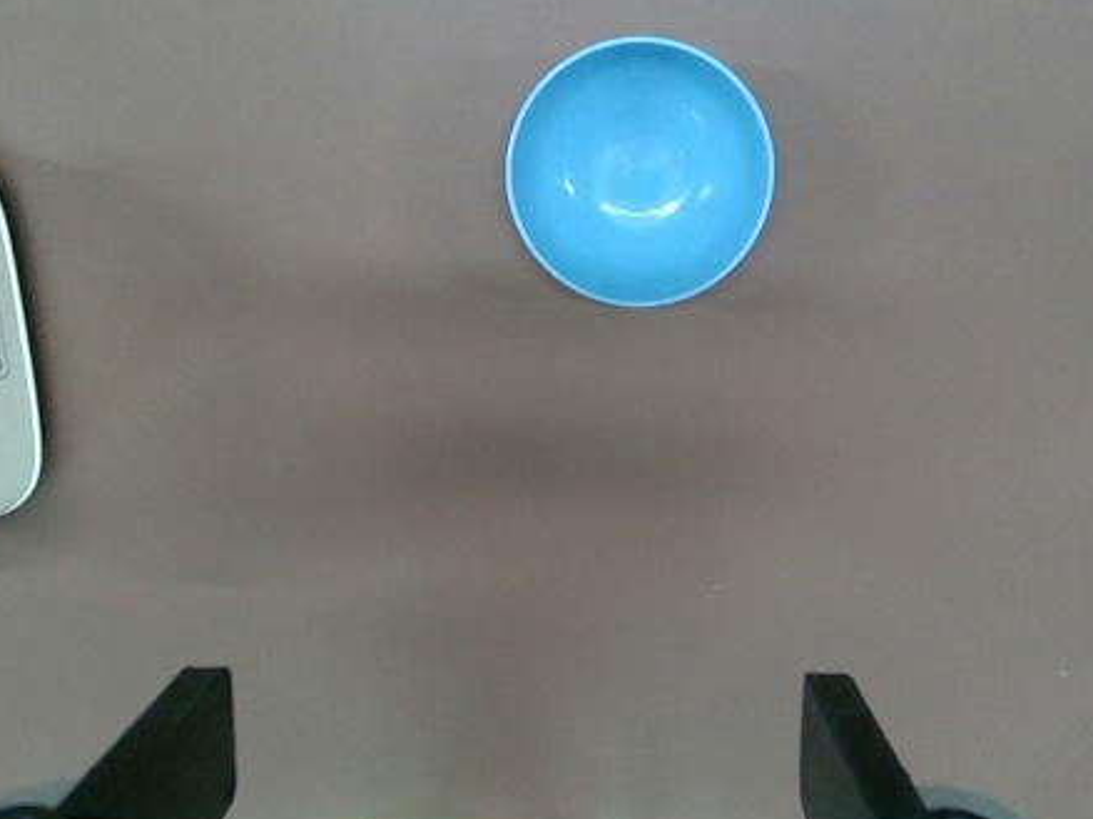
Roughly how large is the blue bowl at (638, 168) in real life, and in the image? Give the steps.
Real size ≈ 13.5 cm
Edge pixels: (506, 171), (773, 171)
Apparent size = 773 - 506 = 267 px
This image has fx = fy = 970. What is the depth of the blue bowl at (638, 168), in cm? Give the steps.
Depth = focal length * real size / apparent size = 970 * 13.5 / 267 = 49.0 cm
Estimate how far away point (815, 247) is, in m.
0.55
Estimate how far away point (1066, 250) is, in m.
0.54
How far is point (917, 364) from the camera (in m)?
0.56
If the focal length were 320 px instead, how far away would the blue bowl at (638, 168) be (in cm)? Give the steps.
Depth = focal length * real size / apparent size = 320 * 13.5 / 267 = 16.2 cm
